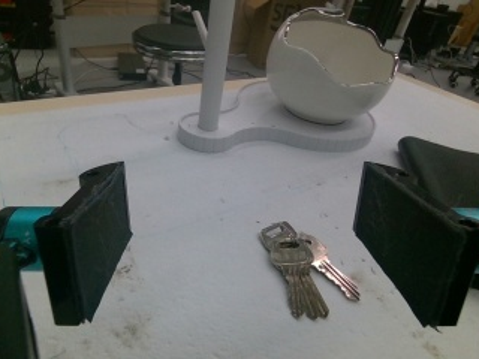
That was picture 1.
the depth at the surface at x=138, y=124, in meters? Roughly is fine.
0.33 m.

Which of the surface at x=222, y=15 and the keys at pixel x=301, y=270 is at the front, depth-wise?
The keys at pixel x=301, y=270.

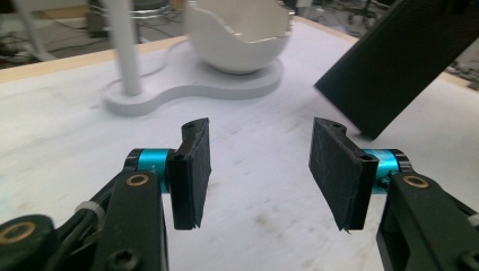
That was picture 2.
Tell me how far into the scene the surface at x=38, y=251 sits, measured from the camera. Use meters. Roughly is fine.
0.05 m.

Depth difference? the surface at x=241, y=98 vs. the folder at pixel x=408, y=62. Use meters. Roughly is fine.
0.06 m.

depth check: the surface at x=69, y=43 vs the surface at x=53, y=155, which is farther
The surface at x=69, y=43.

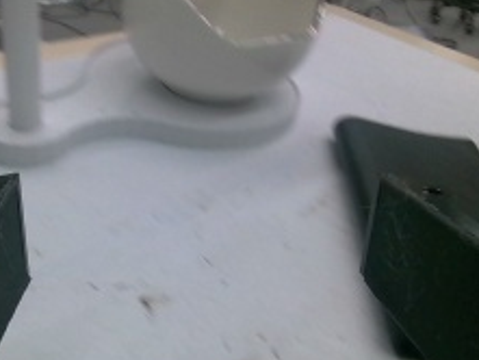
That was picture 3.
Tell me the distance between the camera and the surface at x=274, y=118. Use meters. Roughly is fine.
0.35 m.

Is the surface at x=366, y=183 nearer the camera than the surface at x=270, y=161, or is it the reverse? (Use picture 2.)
The surface at x=366, y=183.

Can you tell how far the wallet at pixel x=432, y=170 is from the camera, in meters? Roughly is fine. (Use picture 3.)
0.32 m.

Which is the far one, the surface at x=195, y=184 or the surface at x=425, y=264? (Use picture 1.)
The surface at x=195, y=184.

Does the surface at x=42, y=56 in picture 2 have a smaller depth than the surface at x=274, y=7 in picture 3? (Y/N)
N.

